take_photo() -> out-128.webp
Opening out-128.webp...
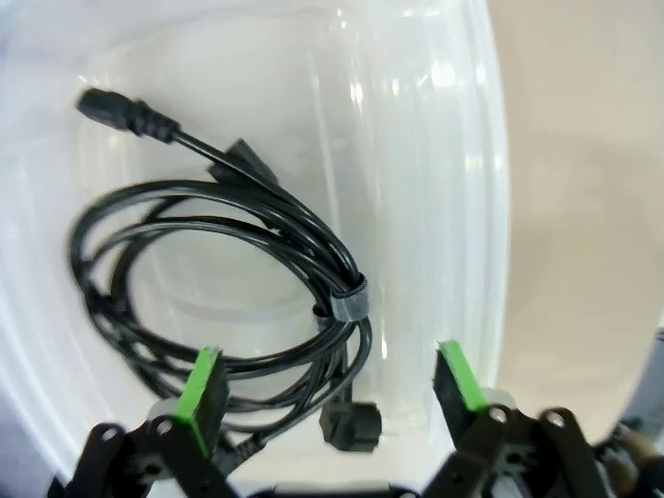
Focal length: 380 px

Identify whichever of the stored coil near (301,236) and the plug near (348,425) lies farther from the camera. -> the plug
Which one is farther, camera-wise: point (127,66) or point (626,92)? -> point (626,92)
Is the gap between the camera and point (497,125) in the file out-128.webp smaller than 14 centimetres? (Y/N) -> N
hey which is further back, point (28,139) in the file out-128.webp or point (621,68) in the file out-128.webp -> point (621,68) in the file out-128.webp
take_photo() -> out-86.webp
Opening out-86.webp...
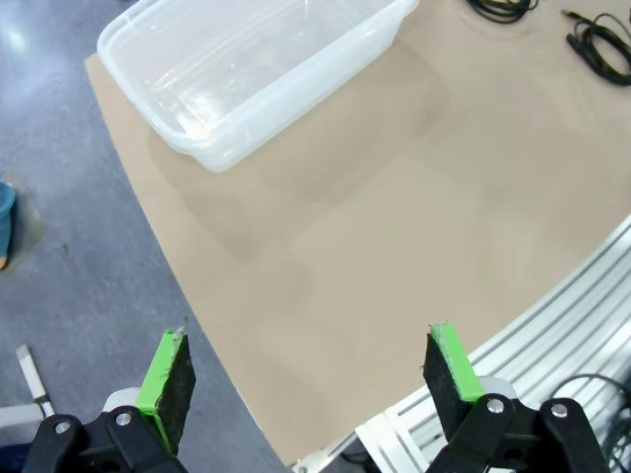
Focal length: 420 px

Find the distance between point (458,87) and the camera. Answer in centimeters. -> 49.4 centimetres
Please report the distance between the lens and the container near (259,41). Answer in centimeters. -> 49.8 centimetres
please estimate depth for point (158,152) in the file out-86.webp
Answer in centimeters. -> 47.0 centimetres
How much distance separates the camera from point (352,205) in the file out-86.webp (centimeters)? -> 45.4 centimetres
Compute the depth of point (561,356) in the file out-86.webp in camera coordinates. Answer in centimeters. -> 54.7 centimetres
